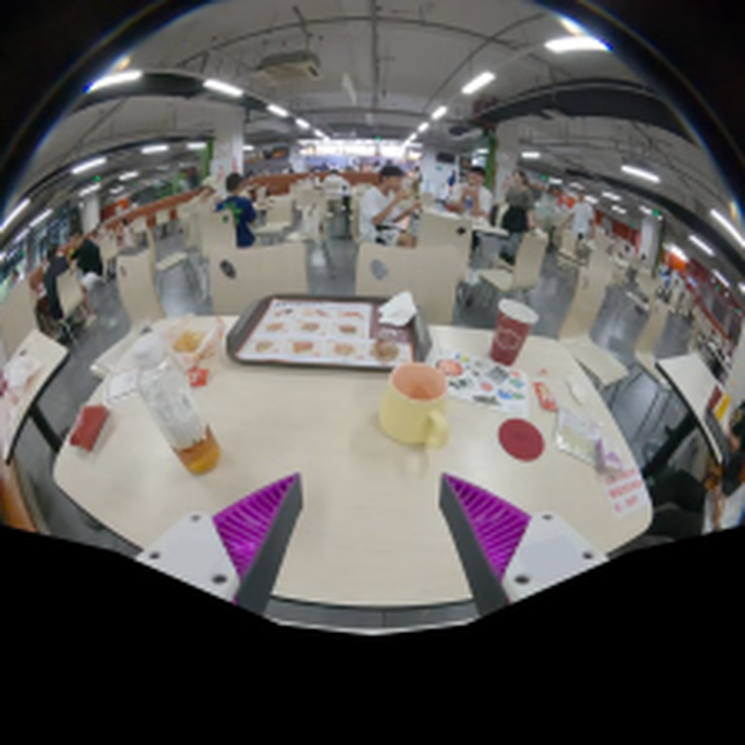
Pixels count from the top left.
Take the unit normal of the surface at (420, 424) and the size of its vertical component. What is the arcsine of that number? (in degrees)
About 5 deg.
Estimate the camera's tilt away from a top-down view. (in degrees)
About 50 deg.
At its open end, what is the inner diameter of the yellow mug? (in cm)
About 8.0 centimetres.
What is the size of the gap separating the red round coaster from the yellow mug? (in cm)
About 11.4 centimetres.
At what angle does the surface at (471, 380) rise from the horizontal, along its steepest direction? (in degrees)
About 1 deg.
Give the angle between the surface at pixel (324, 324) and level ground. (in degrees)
About 1 deg.
